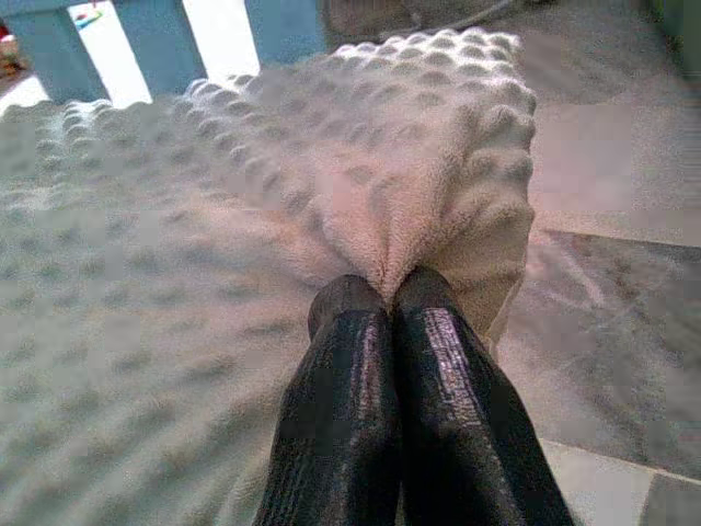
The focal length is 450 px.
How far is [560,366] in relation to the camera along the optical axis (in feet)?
1.87

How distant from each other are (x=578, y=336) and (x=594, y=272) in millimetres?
112

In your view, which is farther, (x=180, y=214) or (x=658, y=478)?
(x=658, y=478)

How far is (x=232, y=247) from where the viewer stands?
0.12m

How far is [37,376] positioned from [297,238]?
7.8 cm

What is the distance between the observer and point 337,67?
0.21 meters

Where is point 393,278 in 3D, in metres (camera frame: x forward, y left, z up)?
(0.092, -0.008, -0.004)

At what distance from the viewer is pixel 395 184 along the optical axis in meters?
0.11

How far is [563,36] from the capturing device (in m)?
1.01

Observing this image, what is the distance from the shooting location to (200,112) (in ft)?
0.72

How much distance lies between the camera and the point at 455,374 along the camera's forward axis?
0.203 ft

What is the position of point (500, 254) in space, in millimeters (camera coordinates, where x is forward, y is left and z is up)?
(124, -41, 1)

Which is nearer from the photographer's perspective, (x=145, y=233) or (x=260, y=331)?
(x=260, y=331)

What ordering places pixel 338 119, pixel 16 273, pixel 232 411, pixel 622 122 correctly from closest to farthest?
pixel 232 411, pixel 16 273, pixel 338 119, pixel 622 122

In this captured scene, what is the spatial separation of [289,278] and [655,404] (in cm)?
57.2

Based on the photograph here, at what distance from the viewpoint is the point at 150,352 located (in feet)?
0.37

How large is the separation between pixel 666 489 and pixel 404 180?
1.783ft

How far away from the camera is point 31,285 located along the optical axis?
0.473 ft

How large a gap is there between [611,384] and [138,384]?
1.912 feet

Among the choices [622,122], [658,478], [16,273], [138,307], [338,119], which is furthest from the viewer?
[622,122]

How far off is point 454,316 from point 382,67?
0.16 meters

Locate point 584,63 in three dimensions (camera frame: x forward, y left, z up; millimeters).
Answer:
(937, -485, 415)

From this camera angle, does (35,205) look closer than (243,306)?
No
